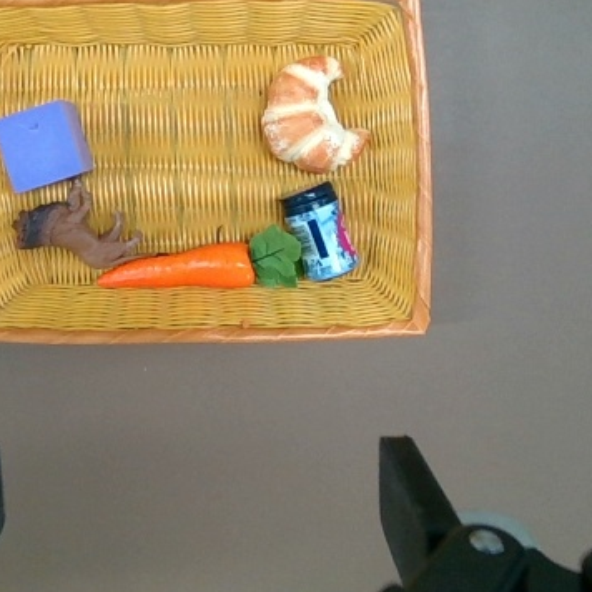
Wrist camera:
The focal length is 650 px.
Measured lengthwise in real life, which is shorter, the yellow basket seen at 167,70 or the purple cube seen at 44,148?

The purple cube.

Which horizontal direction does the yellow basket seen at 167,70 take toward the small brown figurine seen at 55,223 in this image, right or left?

Left.

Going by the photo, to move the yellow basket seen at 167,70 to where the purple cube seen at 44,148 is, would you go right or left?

Left.

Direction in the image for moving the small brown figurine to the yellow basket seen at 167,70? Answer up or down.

Up.

